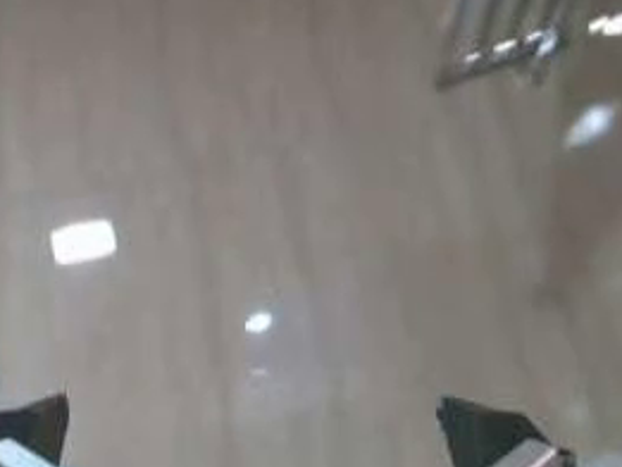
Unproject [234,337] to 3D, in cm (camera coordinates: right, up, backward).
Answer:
(-12.1, -11.9, -121.2)

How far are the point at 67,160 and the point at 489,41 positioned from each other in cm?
68.3

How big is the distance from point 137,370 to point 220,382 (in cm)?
13.0

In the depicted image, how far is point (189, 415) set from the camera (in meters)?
1.174

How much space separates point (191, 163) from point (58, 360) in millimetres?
322

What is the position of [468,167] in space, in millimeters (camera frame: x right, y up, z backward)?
(255, 85, -1313)

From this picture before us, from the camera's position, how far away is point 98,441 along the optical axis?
115.2 cm

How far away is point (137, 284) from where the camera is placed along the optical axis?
121.7cm

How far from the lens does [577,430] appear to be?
1.206 m

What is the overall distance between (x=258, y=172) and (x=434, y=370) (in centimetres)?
36.3

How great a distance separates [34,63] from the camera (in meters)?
1.296

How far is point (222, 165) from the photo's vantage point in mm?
1279

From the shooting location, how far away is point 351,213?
4.195 ft

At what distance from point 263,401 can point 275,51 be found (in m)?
0.455

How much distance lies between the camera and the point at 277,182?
4.198ft

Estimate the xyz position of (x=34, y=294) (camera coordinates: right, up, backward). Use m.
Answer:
(-0.441, -0.072, -1.196)

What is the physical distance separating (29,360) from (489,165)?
2.562 ft

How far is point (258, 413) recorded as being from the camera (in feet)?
3.888
